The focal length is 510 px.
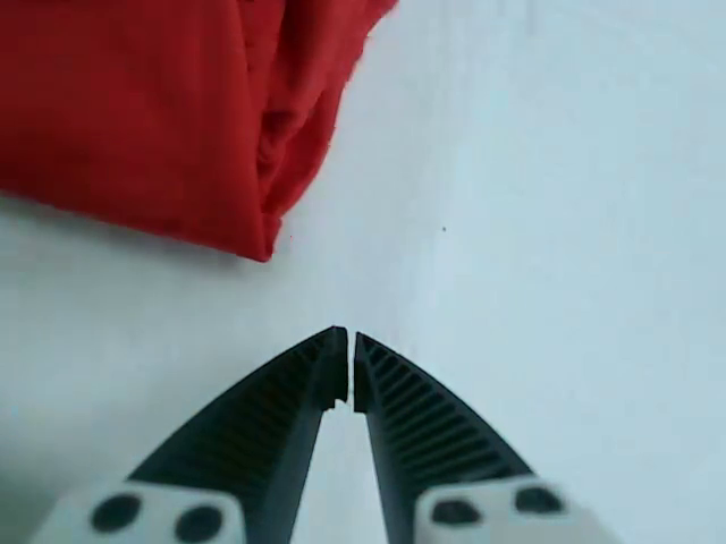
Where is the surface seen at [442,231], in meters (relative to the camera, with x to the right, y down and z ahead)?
(0.021, -0.013, 0.158)

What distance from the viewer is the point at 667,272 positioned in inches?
6.82

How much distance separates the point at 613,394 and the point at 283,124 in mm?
141

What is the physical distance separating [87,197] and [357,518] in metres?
0.13

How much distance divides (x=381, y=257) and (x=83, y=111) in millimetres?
90

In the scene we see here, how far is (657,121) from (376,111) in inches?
3.58

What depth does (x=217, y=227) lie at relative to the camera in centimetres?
14.4

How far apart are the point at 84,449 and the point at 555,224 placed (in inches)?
6.22

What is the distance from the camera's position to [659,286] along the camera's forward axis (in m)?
0.17

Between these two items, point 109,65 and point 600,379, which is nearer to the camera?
point 109,65

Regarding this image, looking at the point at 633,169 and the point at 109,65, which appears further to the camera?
the point at 633,169

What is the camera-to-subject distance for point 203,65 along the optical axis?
0.438ft

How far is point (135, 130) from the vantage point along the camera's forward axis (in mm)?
138

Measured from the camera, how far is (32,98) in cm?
13.2

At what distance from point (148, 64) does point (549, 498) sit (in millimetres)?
135

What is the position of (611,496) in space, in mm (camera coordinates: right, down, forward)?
(86, 81, 185)

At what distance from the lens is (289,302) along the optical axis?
0.15m

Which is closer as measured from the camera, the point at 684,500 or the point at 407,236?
the point at 407,236

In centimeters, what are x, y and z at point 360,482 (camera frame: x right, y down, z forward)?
(-0.4, 6.8, 16.7)

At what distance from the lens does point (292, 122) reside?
0.472ft

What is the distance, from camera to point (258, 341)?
0.15 m
